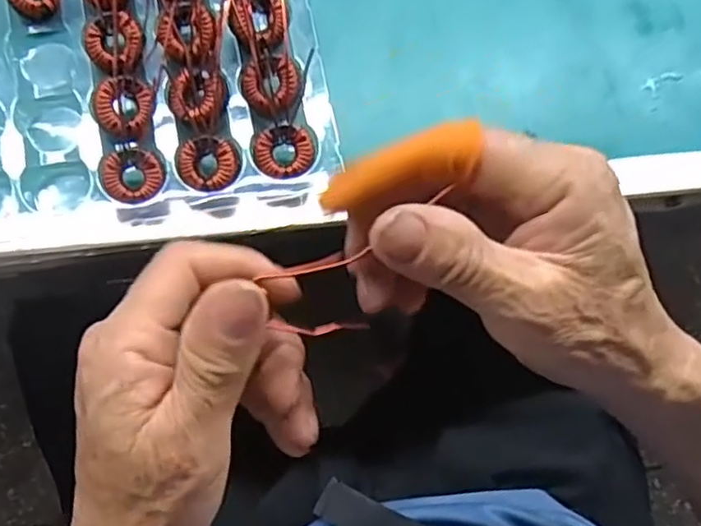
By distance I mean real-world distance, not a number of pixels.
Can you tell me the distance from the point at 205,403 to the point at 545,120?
0.770 ft

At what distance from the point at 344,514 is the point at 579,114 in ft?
0.829

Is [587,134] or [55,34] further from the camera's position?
[587,134]

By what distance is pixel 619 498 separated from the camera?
0.418 m

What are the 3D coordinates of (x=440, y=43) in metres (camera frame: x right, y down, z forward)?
(0.042, -0.107, 0.345)

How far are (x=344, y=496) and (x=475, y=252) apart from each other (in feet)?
0.764

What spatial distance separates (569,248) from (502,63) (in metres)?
0.161

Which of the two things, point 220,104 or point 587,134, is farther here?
point 587,134

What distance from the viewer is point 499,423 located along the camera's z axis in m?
0.422

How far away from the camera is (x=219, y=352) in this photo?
0.182m

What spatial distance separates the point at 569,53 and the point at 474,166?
0.571ft

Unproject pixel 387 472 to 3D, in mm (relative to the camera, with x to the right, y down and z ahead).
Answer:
(25, 148, 452)

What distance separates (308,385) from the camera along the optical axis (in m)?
0.245

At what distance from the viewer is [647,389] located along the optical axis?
24.2cm

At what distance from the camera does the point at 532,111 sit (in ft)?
1.128

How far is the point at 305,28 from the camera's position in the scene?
315 millimetres

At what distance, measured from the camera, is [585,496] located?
15.93 inches

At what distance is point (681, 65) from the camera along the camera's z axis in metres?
0.361

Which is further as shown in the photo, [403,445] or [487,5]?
[403,445]

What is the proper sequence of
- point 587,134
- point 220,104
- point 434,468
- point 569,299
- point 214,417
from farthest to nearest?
point 434,468
point 587,134
point 220,104
point 569,299
point 214,417

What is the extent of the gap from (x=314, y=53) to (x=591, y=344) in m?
0.178

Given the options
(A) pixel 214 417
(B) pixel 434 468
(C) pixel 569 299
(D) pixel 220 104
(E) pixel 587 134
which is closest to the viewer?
(A) pixel 214 417

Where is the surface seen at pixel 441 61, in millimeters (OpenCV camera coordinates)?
(43, -98, 343)
